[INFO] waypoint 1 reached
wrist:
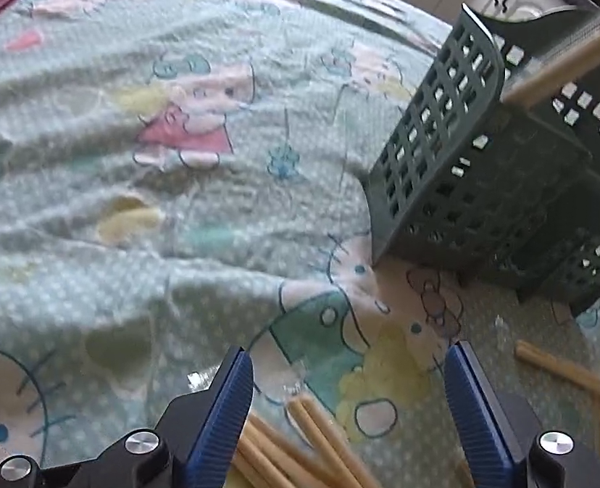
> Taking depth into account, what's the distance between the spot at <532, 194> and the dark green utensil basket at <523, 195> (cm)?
Roughly 0.5 centimeters in a straight line.
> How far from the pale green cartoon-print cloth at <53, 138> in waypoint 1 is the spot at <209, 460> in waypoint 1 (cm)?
Somewhere around 18.0 centimeters.
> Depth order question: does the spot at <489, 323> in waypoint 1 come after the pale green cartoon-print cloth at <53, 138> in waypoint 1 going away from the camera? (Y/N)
Y.
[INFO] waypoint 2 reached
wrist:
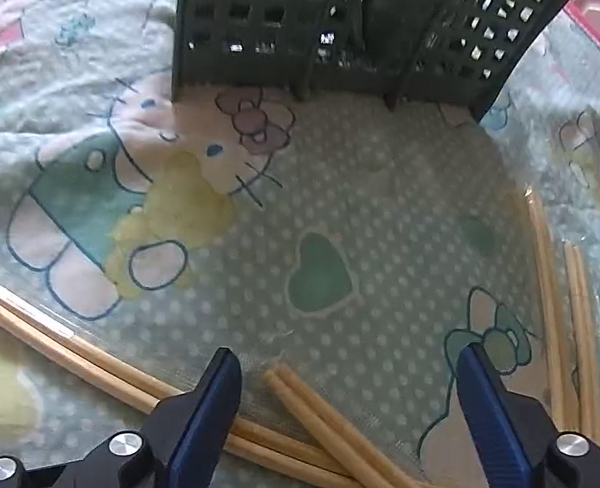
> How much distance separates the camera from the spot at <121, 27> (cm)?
It's 19.8 centimeters away.
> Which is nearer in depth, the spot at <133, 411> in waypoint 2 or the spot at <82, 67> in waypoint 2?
That would be the spot at <133, 411> in waypoint 2.
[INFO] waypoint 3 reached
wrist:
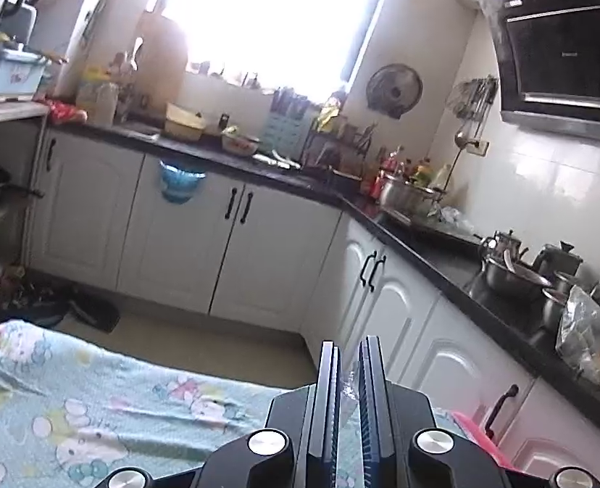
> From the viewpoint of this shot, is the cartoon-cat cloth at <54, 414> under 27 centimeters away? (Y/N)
N.
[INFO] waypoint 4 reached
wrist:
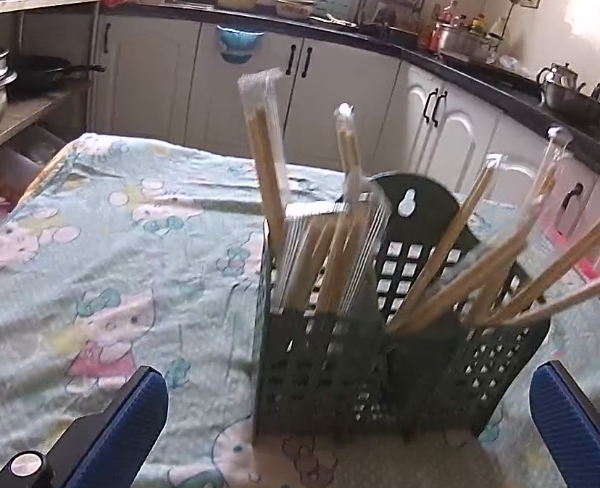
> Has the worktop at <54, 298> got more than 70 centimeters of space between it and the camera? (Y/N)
N.
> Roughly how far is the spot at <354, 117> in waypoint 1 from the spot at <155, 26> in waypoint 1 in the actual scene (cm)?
~16.2 centimeters
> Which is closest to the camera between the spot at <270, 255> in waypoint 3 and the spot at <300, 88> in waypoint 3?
The spot at <270, 255> in waypoint 3, by the look of it.
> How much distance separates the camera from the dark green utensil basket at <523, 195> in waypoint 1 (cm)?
Roughly 19.5 centimeters.
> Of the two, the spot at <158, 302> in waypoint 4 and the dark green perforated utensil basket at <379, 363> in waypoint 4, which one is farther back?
I think the spot at <158, 302> in waypoint 4.
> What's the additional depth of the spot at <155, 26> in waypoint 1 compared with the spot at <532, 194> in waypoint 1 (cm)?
Roughly 9.4 centimeters.
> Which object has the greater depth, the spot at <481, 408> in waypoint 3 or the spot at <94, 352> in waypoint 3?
It's the spot at <481, 408> in waypoint 3.
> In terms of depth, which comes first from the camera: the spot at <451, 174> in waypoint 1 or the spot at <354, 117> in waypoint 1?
The spot at <451, 174> in waypoint 1.
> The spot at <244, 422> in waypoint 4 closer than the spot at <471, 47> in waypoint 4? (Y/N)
Y.
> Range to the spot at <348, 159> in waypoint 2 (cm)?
18.5 centimeters or so.
